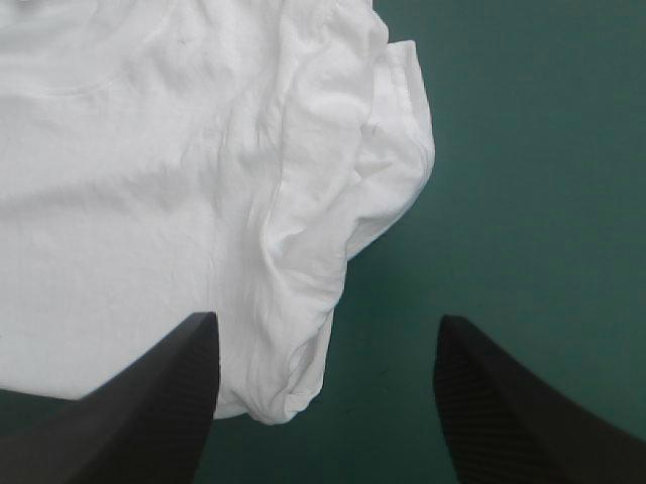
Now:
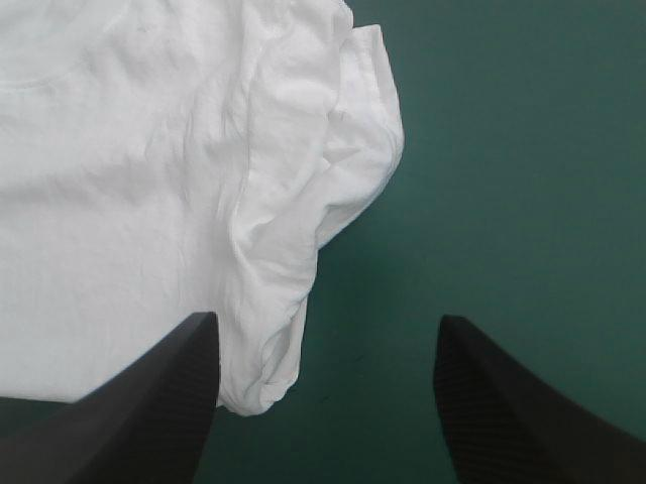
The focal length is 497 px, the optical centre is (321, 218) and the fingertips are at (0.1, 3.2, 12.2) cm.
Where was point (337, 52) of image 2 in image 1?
[371, 67]
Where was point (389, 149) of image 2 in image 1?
[420, 164]
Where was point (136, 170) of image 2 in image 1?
[171, 178]
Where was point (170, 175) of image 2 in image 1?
[203, 184]
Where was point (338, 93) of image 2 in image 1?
[371, 107]
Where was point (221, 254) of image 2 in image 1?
[251, 263]
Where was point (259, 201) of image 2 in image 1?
[291, 211]
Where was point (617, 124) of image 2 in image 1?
out of view
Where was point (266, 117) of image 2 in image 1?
[300, 130]
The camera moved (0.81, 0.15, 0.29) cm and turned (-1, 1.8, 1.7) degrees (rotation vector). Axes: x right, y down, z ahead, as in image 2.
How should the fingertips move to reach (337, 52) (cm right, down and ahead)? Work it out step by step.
Match in image 1: (371, 67)
Lens distortion: small
With the camera's turn undone = (371, 67) rotated by (1, -1.8, -1.7) degrees = (351, 57)
Disparity in x = 351 - 337 = 14 px
Pixels from centre = 351 - 321 = 30 px
Depth = (focal length × move right - pixels from centre × move ahead) / disparity = (497 × 0.81 - 30 × 0.29) / 14 = (402.57 - 8.7) / 14 = 393.87 / 14 = 28.1 cm
Right of the camera = (x - centre x) × depth / focal length = (337 - 321) × 28.1 / 497 = 0.9 cm
Down from the camera = (y - centre y) × depth / focal length = (52 - 218) × 28.1 / 497 = -9.4 cm
Offset = (right, down, depth) - fingertips = (0.9, -9.4, 28.1) - (0.1, 3.2, 12.2) = (0.8, -12.6, 15.9) cm
Between the fingers? no
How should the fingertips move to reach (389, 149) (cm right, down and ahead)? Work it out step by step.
Match in image 1: (420, 164)
Lens distortion: small
With the camera's turn undone = (420, 164) rotated by (1, -1.8, -1.7) degrees = (402, 153)
Disparity in x = 402 - 389 = 13 px
Pixels from centre = 402 - 321 = 81 px
Depth = (focal length × move right - pixels from centre × move ahead) / disparity = (497 × 0.81 - 81 × 0.29) / 13 = (402.57 - 23.49) / 13 = 379.08 / 13 = 29.2 cm
Right of the camera = (x - centre x) × depth / focal length = (389 - 321) × 29.2 / 497 = 4.0 cm
Down from the camera = (y - centre y) × depth / focal length = (149 - 218) × 29.2 / 497 = -4.1 cm
Offset = (right, down, depth) - fingertips = (4.0, -4.1, 29.2) - (0.1, 3.2, 12.2) = (3.9, -7.3, 17.0) cm
Between the fingers? no
